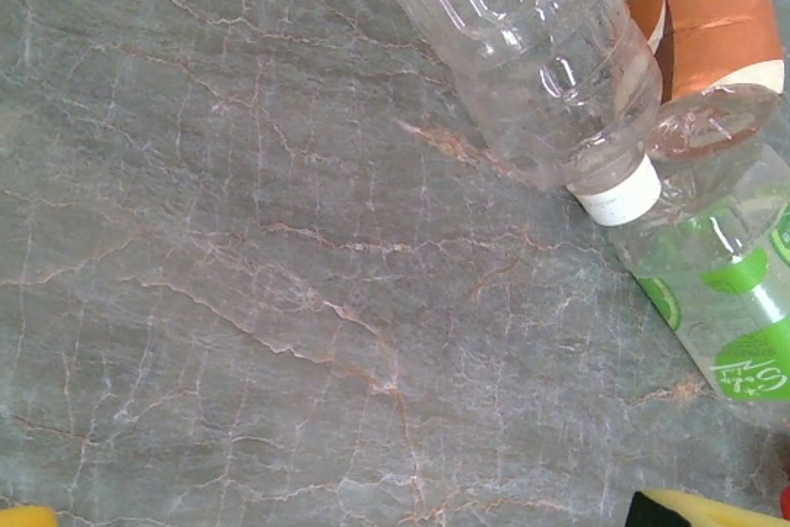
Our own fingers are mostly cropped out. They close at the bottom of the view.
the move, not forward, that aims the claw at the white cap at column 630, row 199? Right 4.6 inches, up 0.5 inches.
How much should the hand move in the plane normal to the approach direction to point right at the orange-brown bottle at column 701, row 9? Right 5.3 inches, up 3.2 inches.
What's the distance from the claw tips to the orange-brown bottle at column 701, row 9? 9.3 inches.
